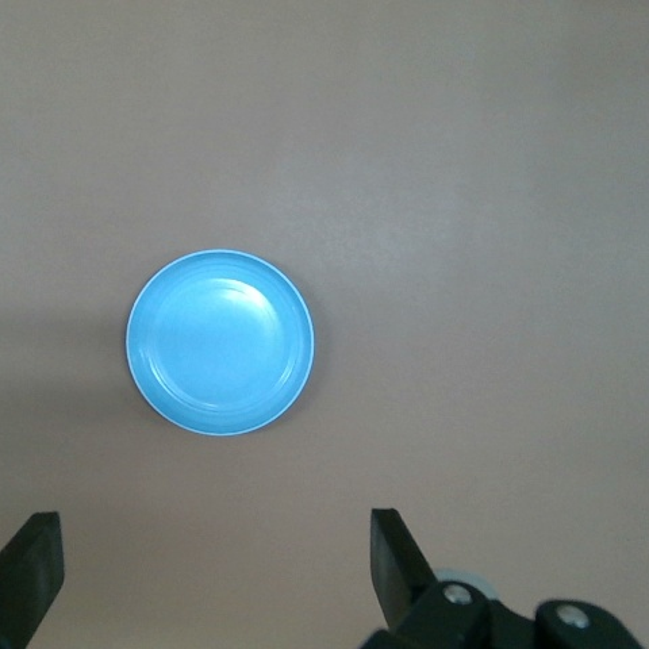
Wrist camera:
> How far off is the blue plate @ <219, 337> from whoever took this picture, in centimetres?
The blue plate @ <219, 337> lies at roughly 56.8 centimetres from the camera.
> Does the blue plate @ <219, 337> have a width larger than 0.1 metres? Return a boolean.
true
